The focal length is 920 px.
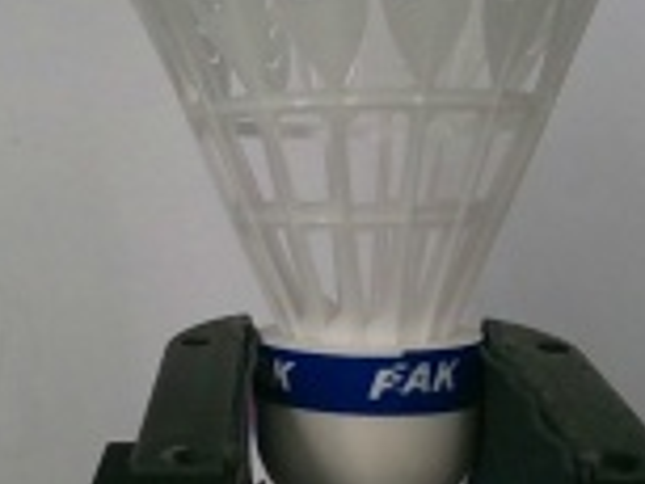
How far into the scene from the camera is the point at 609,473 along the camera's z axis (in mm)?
71

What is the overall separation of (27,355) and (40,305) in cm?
1.4

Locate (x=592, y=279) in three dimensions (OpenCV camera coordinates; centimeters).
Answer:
(7.3, 1.1, 25.3)

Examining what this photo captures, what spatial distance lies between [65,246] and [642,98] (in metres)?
0.168

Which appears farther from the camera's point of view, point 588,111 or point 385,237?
point 588,111

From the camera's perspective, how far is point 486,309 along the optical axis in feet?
0.813

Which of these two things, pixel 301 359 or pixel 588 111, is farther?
pixel 588 111

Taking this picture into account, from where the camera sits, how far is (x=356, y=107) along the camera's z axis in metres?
0.075

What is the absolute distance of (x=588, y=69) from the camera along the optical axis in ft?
0.898

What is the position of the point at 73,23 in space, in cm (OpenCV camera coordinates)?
(-7.3, -6.3, 27.0)

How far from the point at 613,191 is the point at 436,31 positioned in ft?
0.664

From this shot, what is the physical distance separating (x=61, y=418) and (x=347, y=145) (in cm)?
17.8

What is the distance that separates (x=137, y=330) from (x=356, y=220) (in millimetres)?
171

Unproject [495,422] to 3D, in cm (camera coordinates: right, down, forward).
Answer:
(1.7, 1.8, 8.9)

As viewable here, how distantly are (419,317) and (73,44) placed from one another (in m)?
0.211

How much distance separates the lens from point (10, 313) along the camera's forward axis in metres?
0.240

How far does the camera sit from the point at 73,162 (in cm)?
25.5

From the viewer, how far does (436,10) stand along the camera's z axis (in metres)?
0.072

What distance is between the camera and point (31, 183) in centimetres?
25.2

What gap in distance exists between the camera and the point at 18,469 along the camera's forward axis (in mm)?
226
